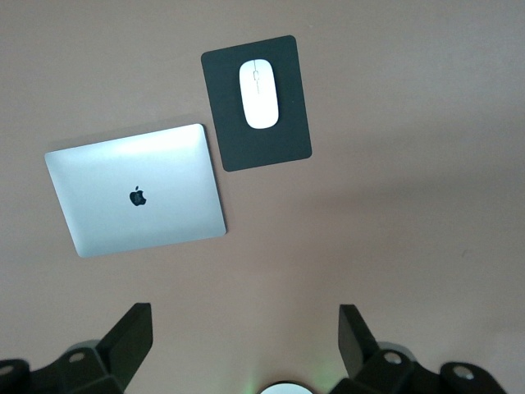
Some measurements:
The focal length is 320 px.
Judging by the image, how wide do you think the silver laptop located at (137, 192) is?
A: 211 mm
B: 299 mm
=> A
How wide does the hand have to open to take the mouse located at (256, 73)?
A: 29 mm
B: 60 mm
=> B
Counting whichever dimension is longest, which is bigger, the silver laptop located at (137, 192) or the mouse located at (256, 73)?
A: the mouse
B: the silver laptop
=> B
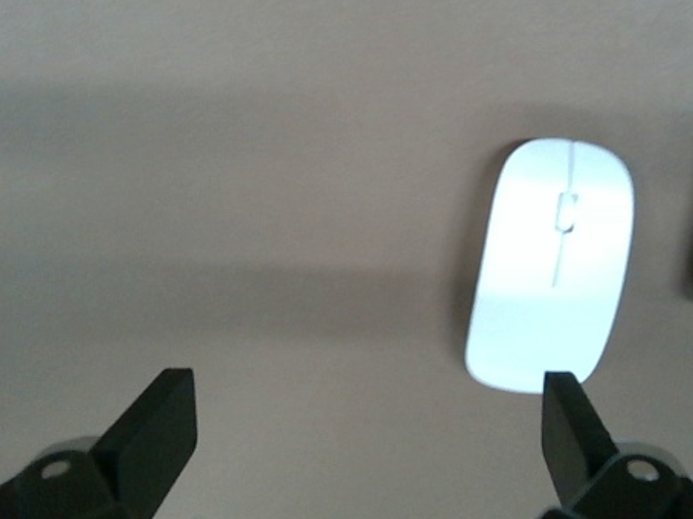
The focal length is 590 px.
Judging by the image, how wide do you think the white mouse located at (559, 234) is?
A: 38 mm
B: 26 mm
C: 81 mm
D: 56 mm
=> D
